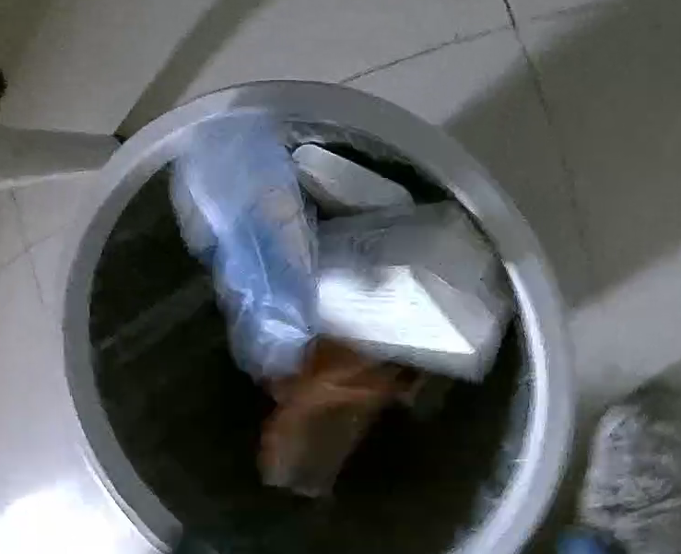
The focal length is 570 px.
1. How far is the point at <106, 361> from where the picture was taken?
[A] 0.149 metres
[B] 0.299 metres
[B] 0.299 metres
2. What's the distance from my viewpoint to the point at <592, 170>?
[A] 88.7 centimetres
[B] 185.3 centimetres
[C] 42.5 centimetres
[C] 42.5 centimetres
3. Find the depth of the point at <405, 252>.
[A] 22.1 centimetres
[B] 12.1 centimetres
[A] 22.1 centimetres
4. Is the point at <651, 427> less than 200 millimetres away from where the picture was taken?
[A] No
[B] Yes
[A] No
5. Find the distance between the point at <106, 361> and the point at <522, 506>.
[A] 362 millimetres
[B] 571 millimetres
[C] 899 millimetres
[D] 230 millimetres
[D] 230 millimetres
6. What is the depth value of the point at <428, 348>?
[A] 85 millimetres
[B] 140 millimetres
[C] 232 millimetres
[C] 232 millimetres
